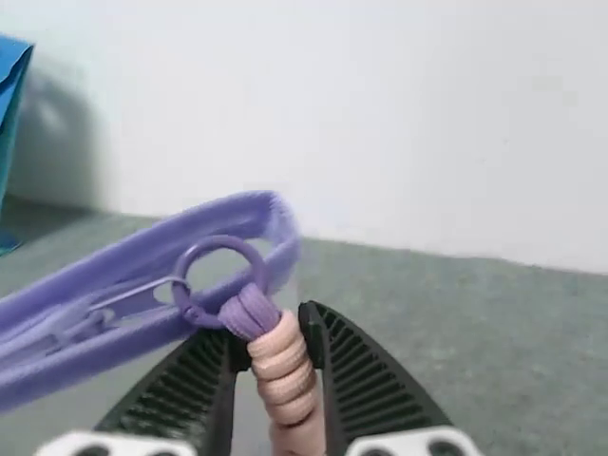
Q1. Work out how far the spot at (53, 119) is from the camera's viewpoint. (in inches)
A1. Estimated at 21.4 in.

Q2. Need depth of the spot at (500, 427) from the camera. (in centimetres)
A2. The camera is 31.2 cm from the spot at (500, 427).

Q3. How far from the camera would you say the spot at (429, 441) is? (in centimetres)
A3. It's 7.3 cm away.

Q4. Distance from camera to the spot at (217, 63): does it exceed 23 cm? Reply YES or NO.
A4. YES

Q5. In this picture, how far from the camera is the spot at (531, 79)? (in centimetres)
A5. Close to 41.9 cm.

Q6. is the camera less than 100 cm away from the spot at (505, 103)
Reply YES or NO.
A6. YES

